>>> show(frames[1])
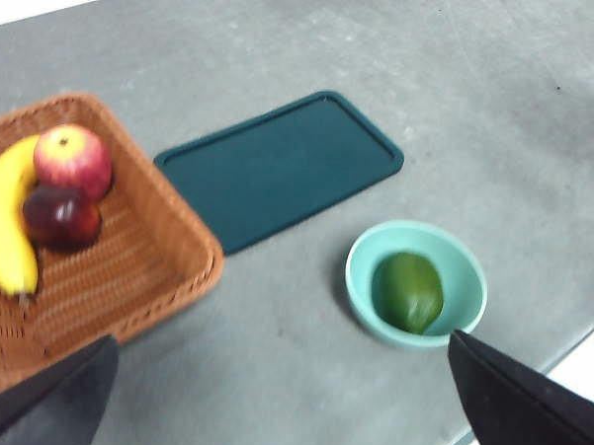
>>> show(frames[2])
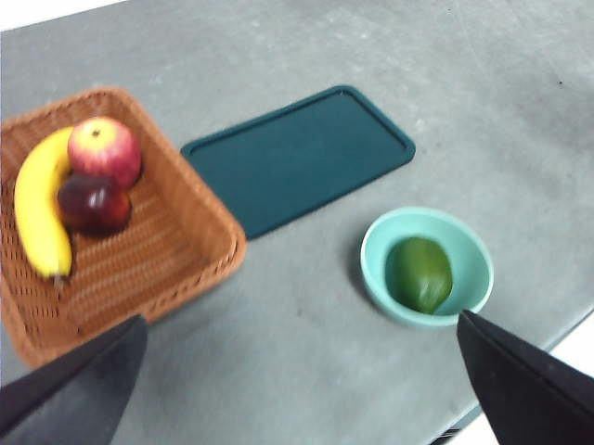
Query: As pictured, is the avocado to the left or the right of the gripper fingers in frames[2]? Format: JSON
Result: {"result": "right"}
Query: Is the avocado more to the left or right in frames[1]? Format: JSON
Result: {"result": "right"}
